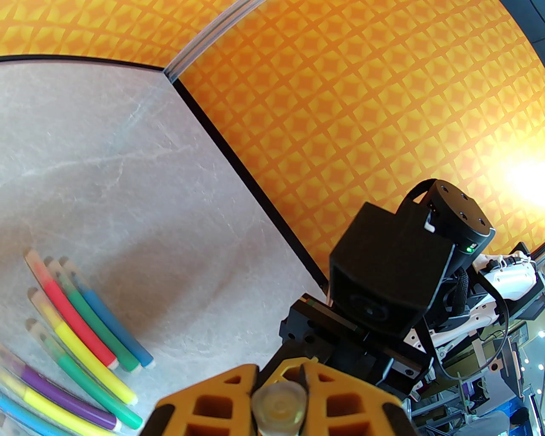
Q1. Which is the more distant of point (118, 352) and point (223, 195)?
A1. point (223, 195)

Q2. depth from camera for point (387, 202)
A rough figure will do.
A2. 644 mm

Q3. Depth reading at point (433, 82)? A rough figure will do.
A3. 514 mm

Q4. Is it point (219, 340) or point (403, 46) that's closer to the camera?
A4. point (219, 340)

